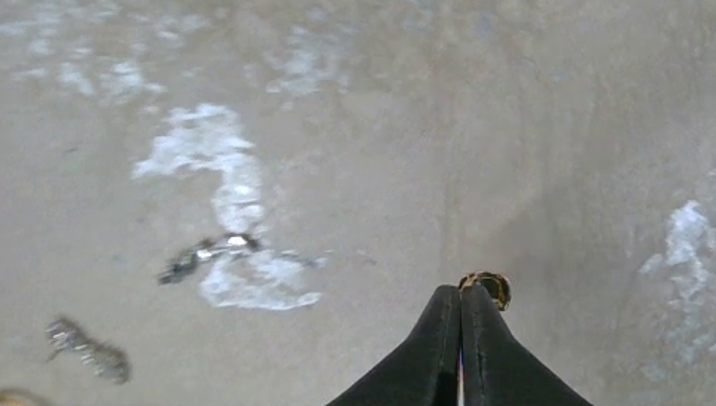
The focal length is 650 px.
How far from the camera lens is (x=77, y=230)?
0.625 ft

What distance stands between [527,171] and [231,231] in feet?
0.262

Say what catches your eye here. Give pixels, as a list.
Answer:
- chain [190, 263]

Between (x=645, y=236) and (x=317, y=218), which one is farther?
(x=317, y=218)

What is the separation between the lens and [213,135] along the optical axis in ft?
0.566

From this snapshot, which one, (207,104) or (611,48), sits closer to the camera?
(611,48)

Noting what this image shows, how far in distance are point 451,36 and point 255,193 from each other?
0.212ft

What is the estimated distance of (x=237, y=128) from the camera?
0.170m

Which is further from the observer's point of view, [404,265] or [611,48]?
[404,265]

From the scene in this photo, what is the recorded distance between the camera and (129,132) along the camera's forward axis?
17.9 centimetres

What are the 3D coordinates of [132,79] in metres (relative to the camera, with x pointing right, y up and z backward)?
(-0.055, 0.031, -0.174)

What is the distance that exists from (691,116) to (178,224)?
0.439ft

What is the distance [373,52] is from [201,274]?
0.254 feet

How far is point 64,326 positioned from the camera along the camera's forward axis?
201 millimetres

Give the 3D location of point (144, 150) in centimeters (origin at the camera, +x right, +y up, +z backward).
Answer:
(-5.4, 1.3, -17.9)

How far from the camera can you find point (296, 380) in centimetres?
18.6

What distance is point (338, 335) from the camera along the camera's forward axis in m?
0.178

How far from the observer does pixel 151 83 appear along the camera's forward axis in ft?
0.568
